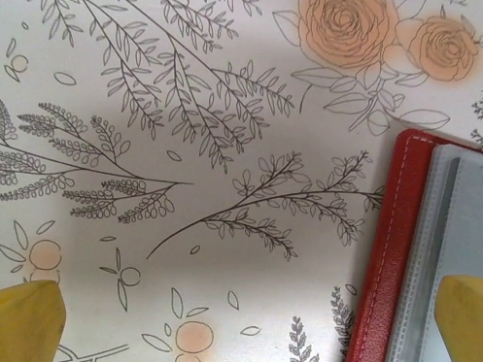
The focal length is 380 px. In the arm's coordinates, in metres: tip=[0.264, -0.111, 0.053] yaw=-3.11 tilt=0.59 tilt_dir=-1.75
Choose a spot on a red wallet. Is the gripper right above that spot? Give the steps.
Red wallet: pixel (413, 147)
Where the gripper would land: (234, 268)
Offset right in the picture ≈ 0.065 m
Offset up in the picture ≈ 0.042 m
Picture right, in the arm's axes = (cos(yaw), sin(yaw)) = (cos(-3.11), sin(-3.11)) = (-1.000, -0.032)
Picture up, in the arm's axes = (-sin(yaw), cos(yaw)) = (0.032, -1.000)
Move = offset right × picture right + offset up × picture up = 0.065 × (-1.000, -0.032) + 0.042 × (0.032, -1.000) = (-0.064, -0.044) m
New position = tip + move = (0.264, -0.111) + (-0.064, -0.044) = (0.200, -0.155) m
Distance to move = √((-0.064)² + (-0.044)²) = 0.078 m
Lined up (within 0.02 m)? 0.078 ≥ 0.02, so no
